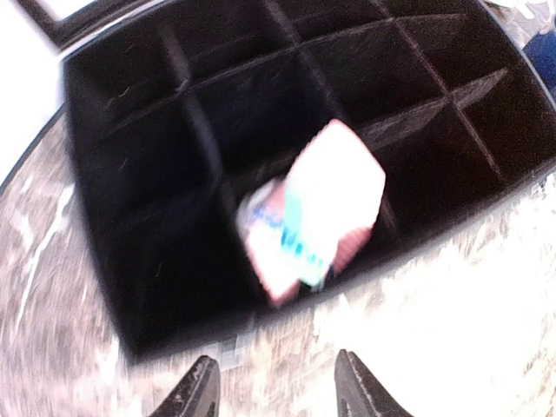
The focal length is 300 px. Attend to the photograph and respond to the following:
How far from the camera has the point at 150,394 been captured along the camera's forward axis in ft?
0.684

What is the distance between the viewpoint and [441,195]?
216mm

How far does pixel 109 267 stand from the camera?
159 millimetres

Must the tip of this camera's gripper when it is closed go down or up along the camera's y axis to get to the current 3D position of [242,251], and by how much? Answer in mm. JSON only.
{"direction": "up", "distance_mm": 28}

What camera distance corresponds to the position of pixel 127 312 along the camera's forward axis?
0.155 m

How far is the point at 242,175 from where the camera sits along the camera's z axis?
0.180 m

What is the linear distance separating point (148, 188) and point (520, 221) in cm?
33.1

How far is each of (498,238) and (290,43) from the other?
0.782 ft

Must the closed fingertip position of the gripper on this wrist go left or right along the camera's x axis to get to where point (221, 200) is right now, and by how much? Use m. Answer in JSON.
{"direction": "left", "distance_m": 0.031}

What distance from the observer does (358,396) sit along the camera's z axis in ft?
0.205

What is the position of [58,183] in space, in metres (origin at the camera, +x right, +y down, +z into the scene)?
(-0.212, -0.026, 0.246)

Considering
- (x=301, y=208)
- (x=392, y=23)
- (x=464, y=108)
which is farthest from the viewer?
(x=464, y=108)

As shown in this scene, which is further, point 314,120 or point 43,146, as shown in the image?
point 43,146

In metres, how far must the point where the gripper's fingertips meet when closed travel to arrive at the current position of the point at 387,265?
0.081

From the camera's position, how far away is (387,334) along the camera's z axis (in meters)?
0.207

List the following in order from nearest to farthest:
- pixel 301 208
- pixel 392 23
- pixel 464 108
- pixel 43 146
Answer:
pixel 301 208 < pixel 392 23 < pixel 464 108 < pixel 43 146

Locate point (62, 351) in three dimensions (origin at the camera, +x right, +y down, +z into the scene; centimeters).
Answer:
(-20.3, 13.8, 21.8)

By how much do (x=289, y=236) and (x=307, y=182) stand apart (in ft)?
0.101

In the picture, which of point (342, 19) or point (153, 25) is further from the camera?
point (342, 19)

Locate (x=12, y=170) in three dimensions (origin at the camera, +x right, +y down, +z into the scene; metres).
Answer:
(-0.301, -0.045, 0.255)

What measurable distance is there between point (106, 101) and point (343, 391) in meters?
0.275

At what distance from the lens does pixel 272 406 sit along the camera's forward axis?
20.2cm

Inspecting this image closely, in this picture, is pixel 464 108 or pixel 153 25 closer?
pixel 153 25

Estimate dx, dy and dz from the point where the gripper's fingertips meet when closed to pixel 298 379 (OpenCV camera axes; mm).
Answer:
(19, 79, 115)

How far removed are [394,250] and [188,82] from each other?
0.569ft

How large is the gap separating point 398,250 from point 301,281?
0.055 meters

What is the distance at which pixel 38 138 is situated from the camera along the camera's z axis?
259 millimetres
